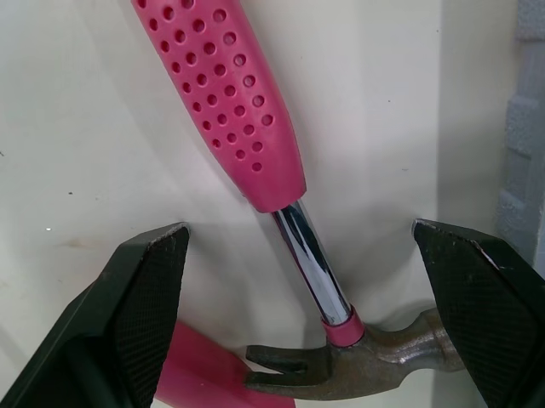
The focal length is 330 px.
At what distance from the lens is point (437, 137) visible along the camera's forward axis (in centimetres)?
8.6

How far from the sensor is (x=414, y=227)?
0.096 m

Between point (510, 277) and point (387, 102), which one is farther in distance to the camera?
point (387, 102)

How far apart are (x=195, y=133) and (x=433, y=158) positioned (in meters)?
0.063

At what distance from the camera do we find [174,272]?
0.284 ft

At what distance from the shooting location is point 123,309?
0.061 meters

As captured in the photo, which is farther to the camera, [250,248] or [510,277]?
[250,248]

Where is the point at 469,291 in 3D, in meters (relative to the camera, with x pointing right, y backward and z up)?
(0.043, -0.073, -0.019)

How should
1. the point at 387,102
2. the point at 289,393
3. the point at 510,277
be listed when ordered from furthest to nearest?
the point at 289,393, the point at 387,102, the point at 510,277

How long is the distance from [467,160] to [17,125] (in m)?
0.118

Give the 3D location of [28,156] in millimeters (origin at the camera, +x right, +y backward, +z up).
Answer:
(-66, -89, 13)

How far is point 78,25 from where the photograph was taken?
7.6cm

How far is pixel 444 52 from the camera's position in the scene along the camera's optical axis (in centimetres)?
7.7

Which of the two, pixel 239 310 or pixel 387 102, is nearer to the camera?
pixel 387 102

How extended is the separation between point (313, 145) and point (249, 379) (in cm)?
8.0

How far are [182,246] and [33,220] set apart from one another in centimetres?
4.5

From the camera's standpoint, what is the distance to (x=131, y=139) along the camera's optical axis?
3.43 inches

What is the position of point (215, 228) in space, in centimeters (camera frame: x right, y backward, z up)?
(-1.7, -9.8, -0.7)

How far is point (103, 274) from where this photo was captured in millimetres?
67

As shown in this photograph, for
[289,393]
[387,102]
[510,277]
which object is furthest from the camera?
[289,393]

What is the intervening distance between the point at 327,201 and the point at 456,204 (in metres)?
0.036

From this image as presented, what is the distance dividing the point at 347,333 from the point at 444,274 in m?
0.034

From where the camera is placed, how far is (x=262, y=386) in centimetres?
10.7
